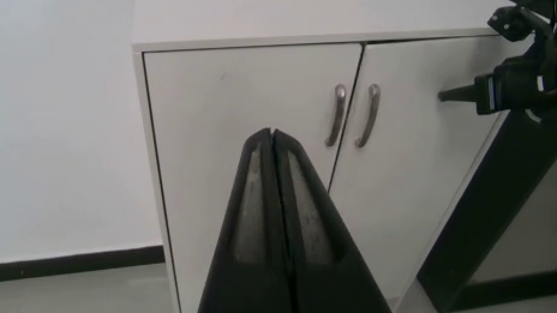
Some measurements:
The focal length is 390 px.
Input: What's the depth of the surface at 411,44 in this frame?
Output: about 45.1 cm
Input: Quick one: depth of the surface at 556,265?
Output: about 96.6 cm
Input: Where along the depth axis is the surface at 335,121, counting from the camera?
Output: about 46.6 cm
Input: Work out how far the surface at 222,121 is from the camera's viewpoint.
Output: about 44.1 cm
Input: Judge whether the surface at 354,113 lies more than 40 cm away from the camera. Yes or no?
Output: yes
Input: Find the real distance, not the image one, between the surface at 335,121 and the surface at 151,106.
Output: about 20.9 cm
